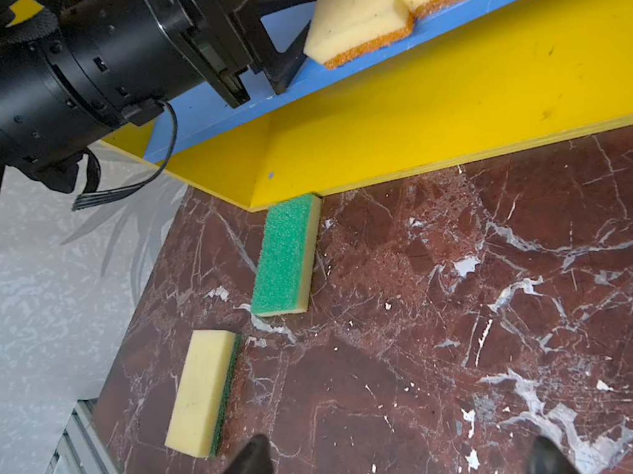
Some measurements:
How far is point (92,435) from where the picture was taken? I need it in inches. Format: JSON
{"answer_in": 27.2}
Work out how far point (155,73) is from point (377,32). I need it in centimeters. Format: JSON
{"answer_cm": 11.7}
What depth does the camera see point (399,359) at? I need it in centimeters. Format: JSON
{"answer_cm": 33.5}
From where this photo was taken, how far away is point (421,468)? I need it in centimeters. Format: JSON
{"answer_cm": 29.5}
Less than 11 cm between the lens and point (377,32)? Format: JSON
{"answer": false}
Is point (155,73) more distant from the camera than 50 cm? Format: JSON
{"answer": false}
